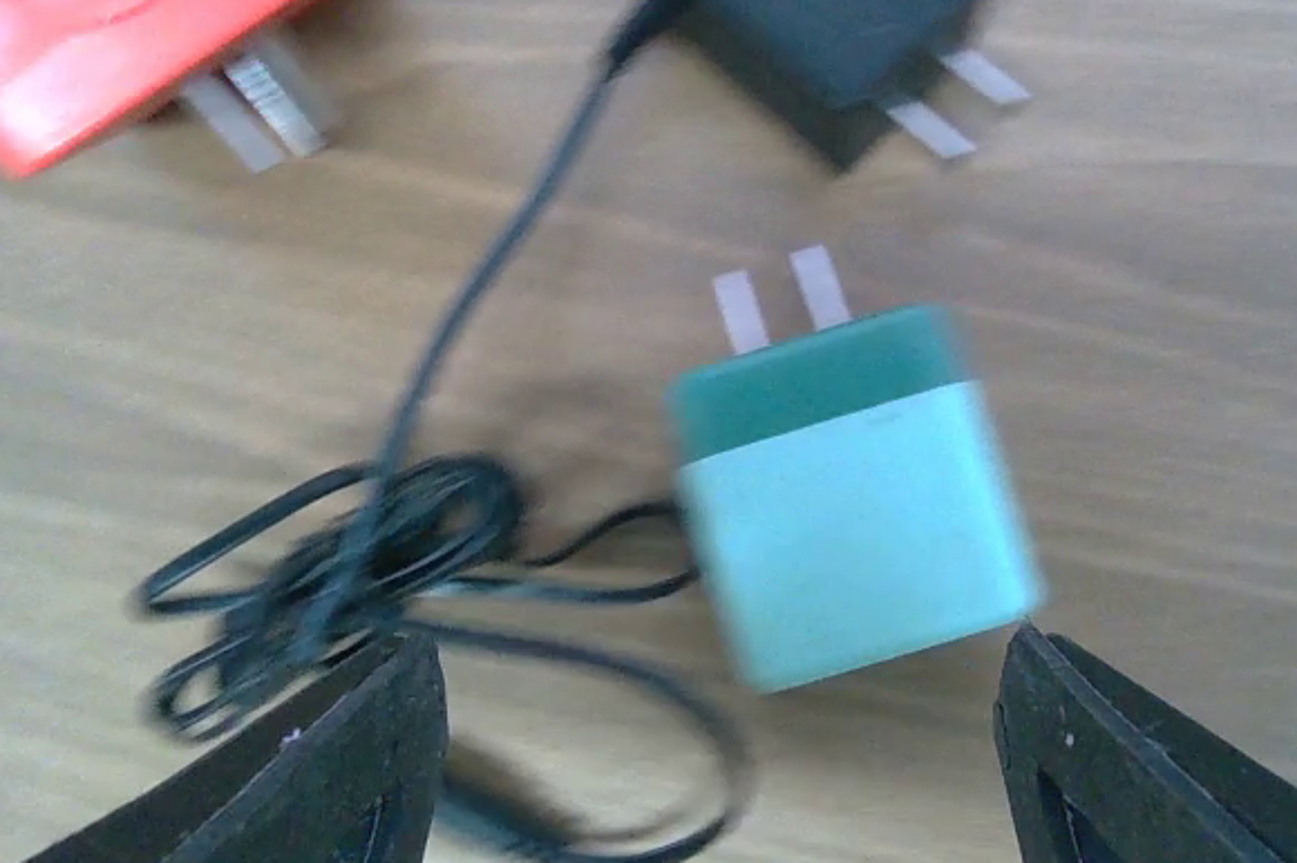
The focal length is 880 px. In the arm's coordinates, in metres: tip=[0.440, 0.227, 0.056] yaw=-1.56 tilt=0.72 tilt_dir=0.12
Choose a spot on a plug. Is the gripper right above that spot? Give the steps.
Plug: pixel (846, 495)
Going straight down, the gripper lands at: (737, 676)
Gap right in the image ≈ 0.014 m
Gap up in the image ≈ 0.023 m
Image right, in the arm's axes = (cos(yaw), sin(yaw)) = (cos(-1.56), sin(-1.56)) = (0.011, -1.000)
Image up, in the arm's axes = (-sin(yaw), cos(yaw)) = (1.000, 0.011)
Move = gap right × image right + gap up × image up = 0.014 × (0.011, -1.000) + 0.023 × (1.000, 0.011) = (0.023, -0.014) m
Goal = tip + move = (0.440, 0.227) + (0.023, -0.014) = (0.463, 0.213) m
Length of the move = √(0.023² + (-0.014)²) = 0.027 m
Lined up (within 0.02 m)? 0.027 ≥ 0.02, so no
